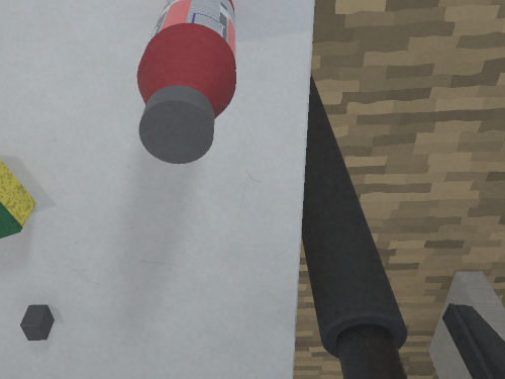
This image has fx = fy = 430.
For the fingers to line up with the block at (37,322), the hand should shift eighteen centimetres left.
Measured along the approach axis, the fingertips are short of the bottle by eleven centimetres.
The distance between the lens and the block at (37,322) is forty-seven centimetres.
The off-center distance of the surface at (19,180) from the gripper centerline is seventeen centimetres left.
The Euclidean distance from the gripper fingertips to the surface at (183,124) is nine centimetres.
